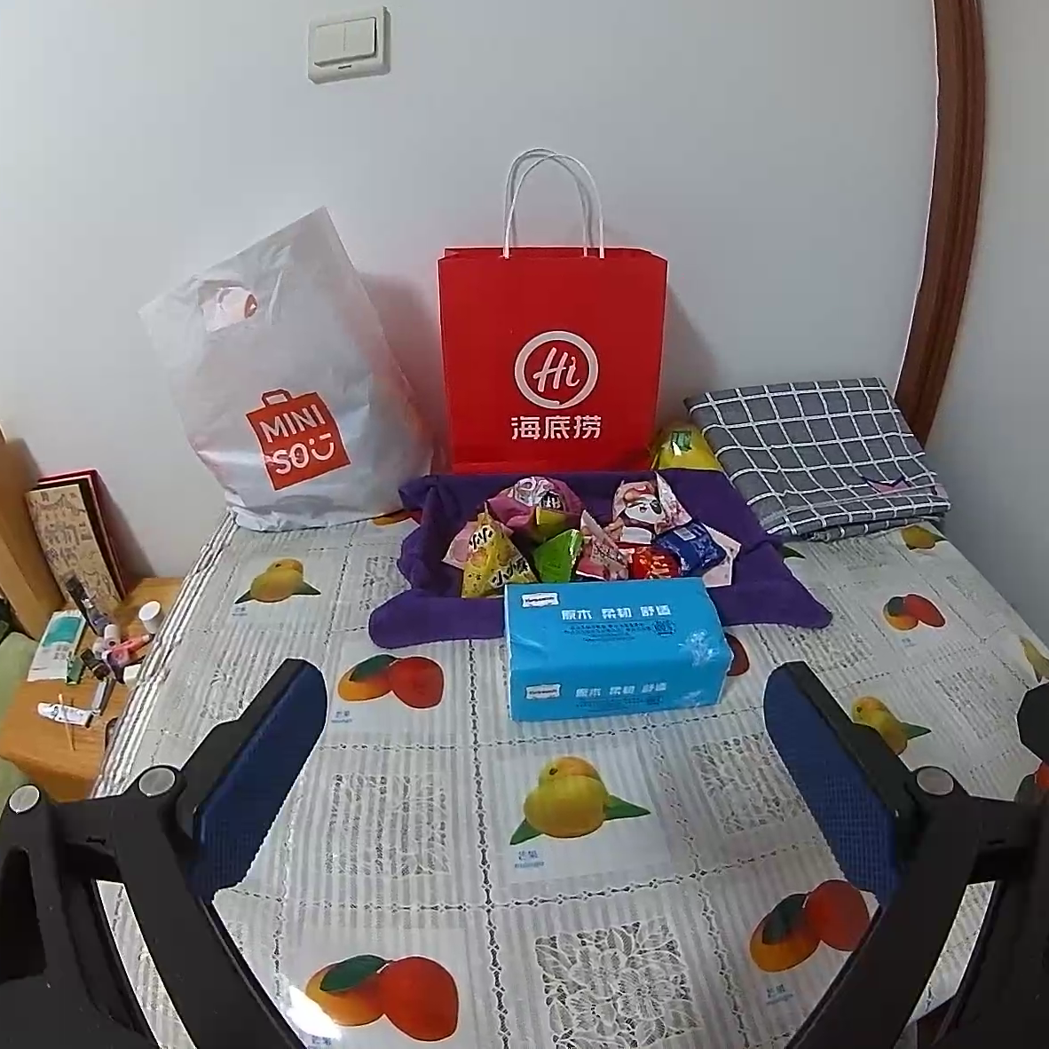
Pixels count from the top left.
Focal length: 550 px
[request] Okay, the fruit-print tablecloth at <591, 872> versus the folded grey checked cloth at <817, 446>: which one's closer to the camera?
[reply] The fruit-print tablecloth.
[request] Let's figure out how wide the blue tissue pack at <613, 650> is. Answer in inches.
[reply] About 3.9 inches.
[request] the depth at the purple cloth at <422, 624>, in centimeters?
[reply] About 42.2 centimeters.
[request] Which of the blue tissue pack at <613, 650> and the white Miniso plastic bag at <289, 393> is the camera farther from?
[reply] The white Miniso plastic bag.
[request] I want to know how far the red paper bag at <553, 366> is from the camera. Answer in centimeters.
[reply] About 53.7 centimeters.
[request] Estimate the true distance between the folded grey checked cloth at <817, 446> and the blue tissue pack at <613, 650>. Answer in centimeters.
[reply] About 45.9 centimeters.
